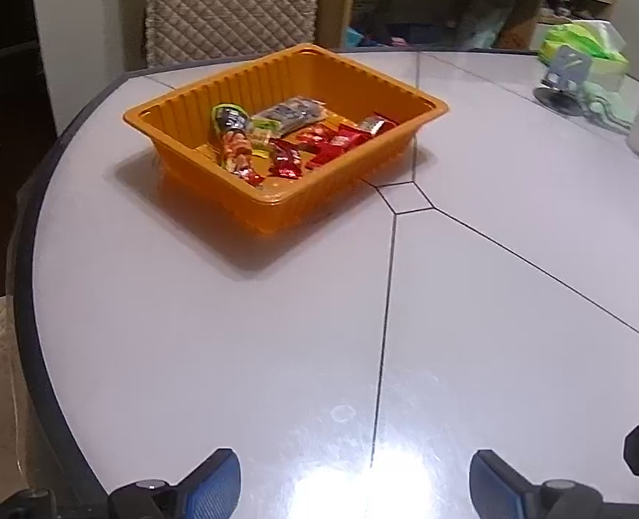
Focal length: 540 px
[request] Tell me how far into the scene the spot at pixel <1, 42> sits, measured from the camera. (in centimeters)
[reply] 239.3 centimeters
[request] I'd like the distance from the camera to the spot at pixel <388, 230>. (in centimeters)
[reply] 50.3 centimeters
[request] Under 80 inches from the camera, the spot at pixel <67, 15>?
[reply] Yes
